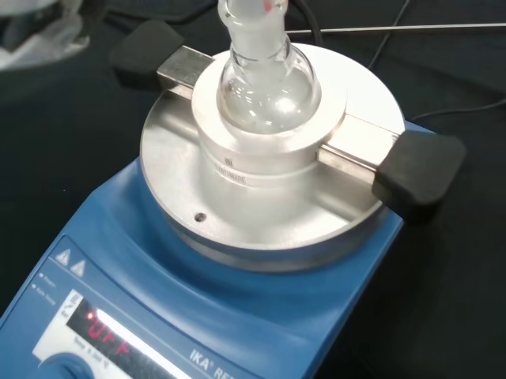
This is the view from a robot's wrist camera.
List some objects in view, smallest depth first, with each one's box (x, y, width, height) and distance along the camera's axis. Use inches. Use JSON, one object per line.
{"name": "clear glass flask", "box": [217, 0, 104, 134], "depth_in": 8.6}
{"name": "black cable", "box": [108, 0, 109, 24], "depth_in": 18.5}

